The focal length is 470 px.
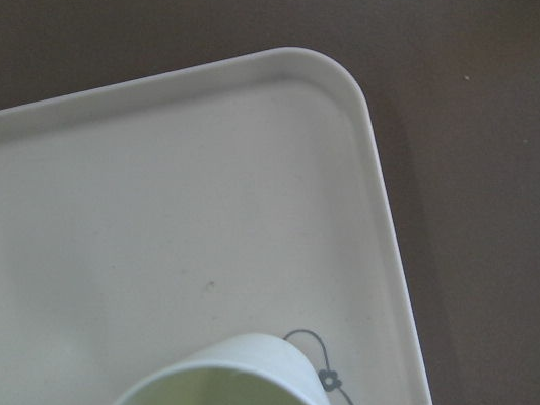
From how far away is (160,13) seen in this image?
22.4cm

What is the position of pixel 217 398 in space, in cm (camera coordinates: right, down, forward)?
(-2.3, 8.6, 20.4)

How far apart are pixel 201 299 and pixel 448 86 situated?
0.481 feet

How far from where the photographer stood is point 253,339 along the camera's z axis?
20.6 centimetres

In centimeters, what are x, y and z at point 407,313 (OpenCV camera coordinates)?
(6.0, 4.8, 20.1)

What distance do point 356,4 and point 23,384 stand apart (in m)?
0.231

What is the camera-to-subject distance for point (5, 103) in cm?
22.9

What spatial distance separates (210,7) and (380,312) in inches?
6.28

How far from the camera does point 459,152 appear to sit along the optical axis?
206mm

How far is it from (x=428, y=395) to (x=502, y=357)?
3.6cm

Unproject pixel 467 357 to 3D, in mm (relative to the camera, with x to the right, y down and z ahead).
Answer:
(86, 68, 200)

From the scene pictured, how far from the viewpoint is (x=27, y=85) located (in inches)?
8.99

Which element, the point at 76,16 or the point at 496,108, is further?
the point at 76,16

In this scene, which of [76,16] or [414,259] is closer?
[414,259]

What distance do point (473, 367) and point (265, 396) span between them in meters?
0.091

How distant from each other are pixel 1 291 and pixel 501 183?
233 mm

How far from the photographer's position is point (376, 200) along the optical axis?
0.673 ft

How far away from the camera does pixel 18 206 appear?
223mm

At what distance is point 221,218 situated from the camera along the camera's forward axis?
0.700 ft

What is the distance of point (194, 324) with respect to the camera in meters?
0.212

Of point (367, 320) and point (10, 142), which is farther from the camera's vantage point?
point (10, 142)
